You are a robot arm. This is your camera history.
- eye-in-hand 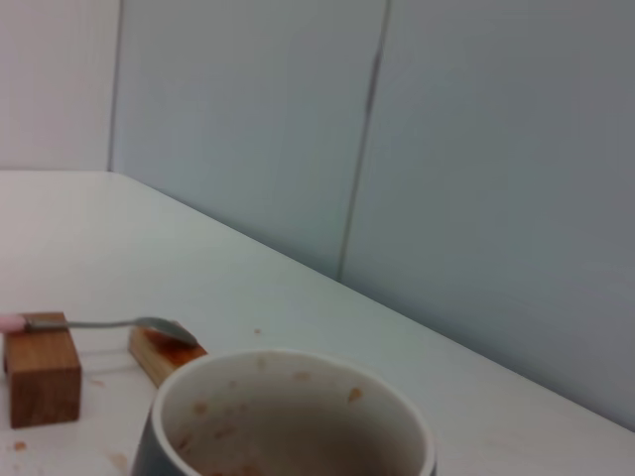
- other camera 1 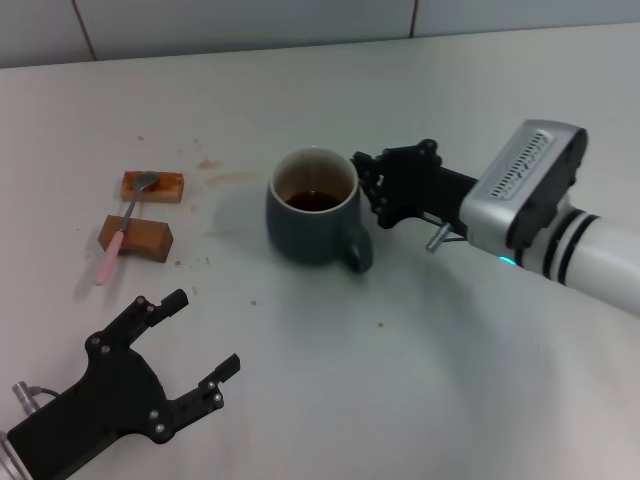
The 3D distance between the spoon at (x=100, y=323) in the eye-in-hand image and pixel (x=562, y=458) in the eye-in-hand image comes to twenty-eight centimetres.
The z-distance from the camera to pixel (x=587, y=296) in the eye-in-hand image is forty-two centimetres.
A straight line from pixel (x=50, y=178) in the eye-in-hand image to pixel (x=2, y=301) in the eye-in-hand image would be thirty-six centimetres long.
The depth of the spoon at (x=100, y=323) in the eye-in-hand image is thirty-six centimetres.
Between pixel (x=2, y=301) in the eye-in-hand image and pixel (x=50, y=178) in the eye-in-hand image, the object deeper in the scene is pixel (x=50, y=178) in the eye-in-hand image.
